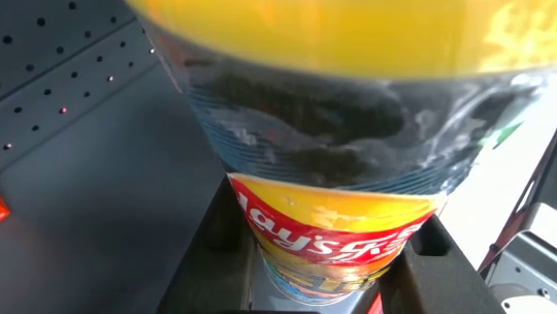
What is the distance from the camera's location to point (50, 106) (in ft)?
0.925

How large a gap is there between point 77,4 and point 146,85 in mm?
94

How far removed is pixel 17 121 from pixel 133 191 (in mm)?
102

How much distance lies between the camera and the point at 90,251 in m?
0.250

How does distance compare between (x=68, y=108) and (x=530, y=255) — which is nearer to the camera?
(x=68, y=108)

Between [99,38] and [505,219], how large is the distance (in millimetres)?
528

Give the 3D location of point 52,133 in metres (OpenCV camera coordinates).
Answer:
(-0.196, -0.020, 0.297)

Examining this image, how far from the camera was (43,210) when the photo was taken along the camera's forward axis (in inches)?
10.38

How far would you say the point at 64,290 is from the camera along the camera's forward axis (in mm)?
234

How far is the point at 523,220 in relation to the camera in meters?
0.433

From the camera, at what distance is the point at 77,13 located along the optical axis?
0.850ft

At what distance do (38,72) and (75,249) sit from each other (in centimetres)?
13.5

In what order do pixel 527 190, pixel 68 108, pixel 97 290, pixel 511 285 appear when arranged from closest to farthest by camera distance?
pixel 97 290 < pixel 68 108 < pixel 511 285 < pixel 527 190

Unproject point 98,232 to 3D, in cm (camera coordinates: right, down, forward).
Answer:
(-13.7, 5.8, 25.8)

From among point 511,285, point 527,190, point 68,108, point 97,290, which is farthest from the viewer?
point 527,190

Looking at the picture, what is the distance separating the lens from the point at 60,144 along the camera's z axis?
0.296 metres

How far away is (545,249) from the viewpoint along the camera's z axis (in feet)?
1.356

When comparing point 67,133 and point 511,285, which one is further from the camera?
point 511,285

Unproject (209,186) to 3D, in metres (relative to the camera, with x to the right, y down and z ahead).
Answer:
(-0.057, 0.024, 0.285)

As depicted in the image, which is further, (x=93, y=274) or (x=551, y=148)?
(x=551, y=148)

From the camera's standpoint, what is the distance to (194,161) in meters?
0.296

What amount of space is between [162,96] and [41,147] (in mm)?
111

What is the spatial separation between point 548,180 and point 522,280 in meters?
0.156
